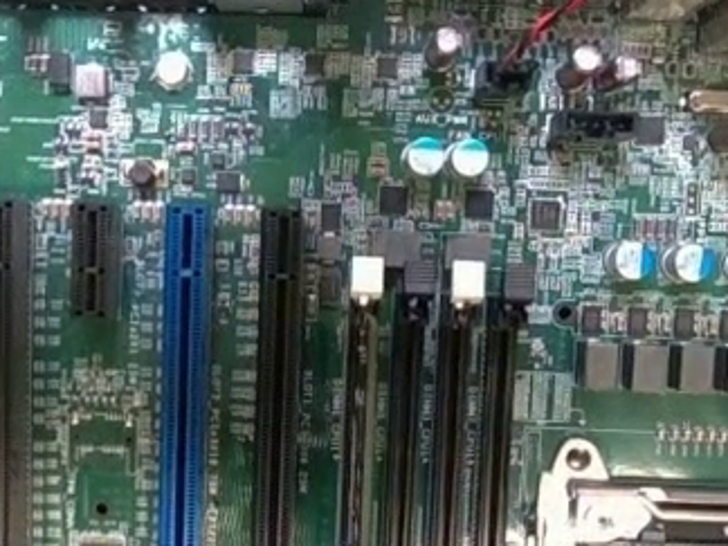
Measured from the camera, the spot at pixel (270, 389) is 19.1 centimeters away.
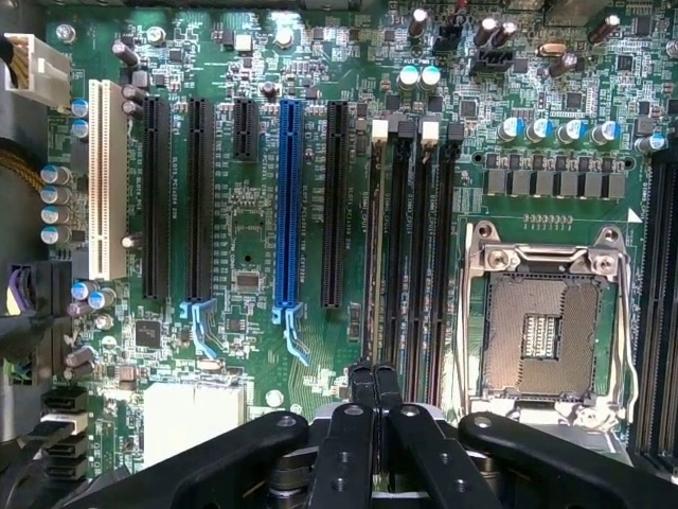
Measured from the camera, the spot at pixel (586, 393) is 18.9 centimeters away.
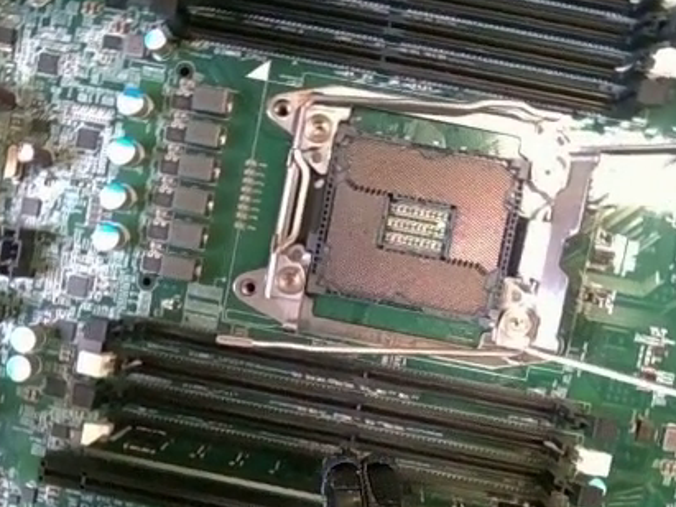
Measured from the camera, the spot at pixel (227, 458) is 18.6 centimeters away.
